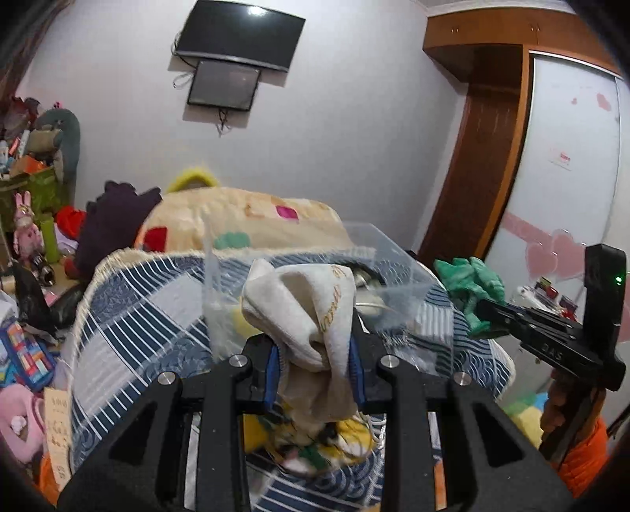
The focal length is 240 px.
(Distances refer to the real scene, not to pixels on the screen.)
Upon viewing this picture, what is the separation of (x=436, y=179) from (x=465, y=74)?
1.186m

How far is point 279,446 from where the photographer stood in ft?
0.433

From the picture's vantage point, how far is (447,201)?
208.4 cm

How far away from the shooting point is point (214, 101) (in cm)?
110.9

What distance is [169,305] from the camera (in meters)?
0.239

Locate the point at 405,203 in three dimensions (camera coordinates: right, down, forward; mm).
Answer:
(853, -486, 2156)

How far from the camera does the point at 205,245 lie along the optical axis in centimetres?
22.6

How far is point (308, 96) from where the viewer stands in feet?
4.472

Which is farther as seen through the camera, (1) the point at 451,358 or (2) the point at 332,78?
(2) the point at 332,78

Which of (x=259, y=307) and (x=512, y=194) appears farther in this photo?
(x=512, y=194)

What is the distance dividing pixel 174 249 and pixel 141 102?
120.2cm

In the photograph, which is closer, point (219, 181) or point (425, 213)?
point (219, 181)

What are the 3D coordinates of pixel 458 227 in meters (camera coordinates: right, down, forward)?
(1.329, -0.252, 1.956)

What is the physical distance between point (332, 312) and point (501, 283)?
20.7cm

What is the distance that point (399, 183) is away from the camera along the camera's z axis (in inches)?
79.33

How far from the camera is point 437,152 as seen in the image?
2008 mm

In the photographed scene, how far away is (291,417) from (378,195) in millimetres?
2017

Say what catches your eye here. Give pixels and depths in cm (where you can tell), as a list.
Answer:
- wardrobe [559,189]
- cream drawstring pouch [311,307]: 9.5 cm
- blue-and-white patterned cloth [130,299]: 22.6 cm
